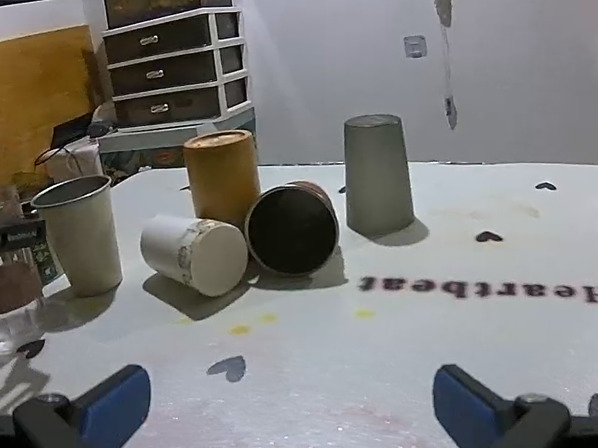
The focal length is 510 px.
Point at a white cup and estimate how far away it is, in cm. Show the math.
Position in the image: (202, 253)
Opposite edges: (179, 282), (209, 219)
Apparent span = sqrt((209 - 179)**2 + (282 - 219)**2) = 70 px
True span ~ 6.1 cm
Distance from the camera = focal length * true span / apparent span = 510 * 6.1 / 70 = 44.4 cm
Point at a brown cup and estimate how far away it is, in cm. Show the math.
Position in the image: (291, 228)
Opposite edges: (279, 187), (306, 276)
Apparent span = sqrt((306 - 279)**2 + (276 - 187)**2) = 93 px
True span ~ 8.4 cm
Distance from the camera = focal length * true span / apparent span = 510 * 8.4 / 93 = 46.1 cm
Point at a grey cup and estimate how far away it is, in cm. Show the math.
Position in the image: (379, 182)
Opposite edges: (374, 115), (381, 235)
Apparent span = sqrt((381 - 374)**2 + (235 - 115)**2) = 120 px
True span ~ 12.5 cm
Distance from the camera = focal length * true span / apparent span = 510 * 12.5 / 120 = 53.1 cm
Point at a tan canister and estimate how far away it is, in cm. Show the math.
Position in the image: (222, 163)
Opposite edges: (190, 187), (258, 176)
Apparent span = sqrt((258 - 190)**2 + (187 - 176)**2) = 69 px
True span ~ 6.7 cm
Distance from the camera = focal length * true span / apparent span = 510 * 6.7 / 69 = 49.5 cm
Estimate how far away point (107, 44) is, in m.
1.25
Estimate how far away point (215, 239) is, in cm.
43.7
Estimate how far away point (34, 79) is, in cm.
130.0
